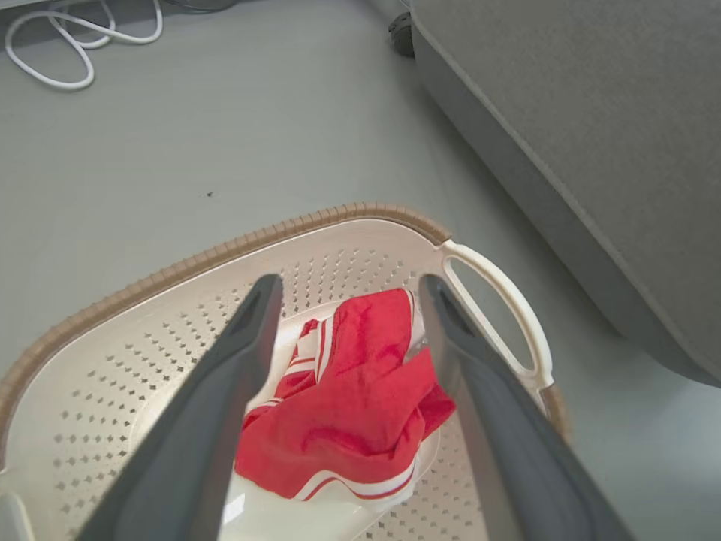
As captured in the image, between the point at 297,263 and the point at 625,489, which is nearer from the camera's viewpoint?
the point at 297,263

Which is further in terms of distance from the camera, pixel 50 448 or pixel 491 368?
pixel 50 448

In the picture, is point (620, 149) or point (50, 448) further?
point (620, 149)

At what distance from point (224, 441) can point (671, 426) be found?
525 millimetres

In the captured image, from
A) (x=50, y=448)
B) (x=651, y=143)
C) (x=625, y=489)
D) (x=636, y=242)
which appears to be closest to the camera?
(x=50, y=448)

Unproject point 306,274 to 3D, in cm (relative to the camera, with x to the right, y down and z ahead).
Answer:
(-4.3, 0.3, 29.6)

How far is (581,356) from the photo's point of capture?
417 mm

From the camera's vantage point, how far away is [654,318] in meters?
0.319

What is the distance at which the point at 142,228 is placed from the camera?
0.380m

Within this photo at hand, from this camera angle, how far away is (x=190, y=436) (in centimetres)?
6.2

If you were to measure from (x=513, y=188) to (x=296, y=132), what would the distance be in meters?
0.278

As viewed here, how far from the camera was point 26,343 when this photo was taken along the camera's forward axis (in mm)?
318

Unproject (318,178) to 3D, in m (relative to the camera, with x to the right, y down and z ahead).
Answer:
(-0.052, -0.114, 0.448)

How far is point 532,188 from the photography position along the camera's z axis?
1.265ft

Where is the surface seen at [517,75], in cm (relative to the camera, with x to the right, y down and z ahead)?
(14.8, -18.5, 33.6)

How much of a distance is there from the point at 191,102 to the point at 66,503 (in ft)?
1.418

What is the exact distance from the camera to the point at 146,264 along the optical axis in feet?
1.198

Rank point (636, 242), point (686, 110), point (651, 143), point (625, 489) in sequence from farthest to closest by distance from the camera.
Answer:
point (625, 489) → point (636, 242) → point (651, 143) → point (686, 110)

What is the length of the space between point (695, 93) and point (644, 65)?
3.9cm

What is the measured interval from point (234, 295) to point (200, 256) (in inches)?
2.11

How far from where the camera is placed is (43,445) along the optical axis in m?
0.196

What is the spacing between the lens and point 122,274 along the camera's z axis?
358 mm

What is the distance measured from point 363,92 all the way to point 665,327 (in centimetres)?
45.7
